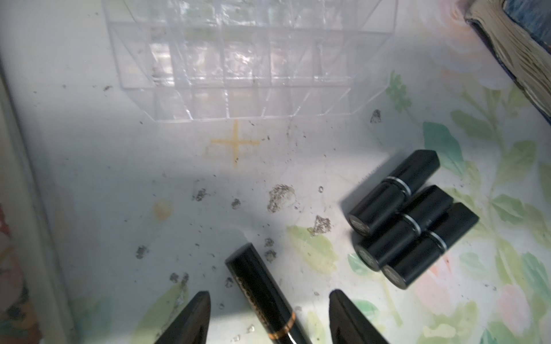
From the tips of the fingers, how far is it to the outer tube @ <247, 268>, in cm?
2.1
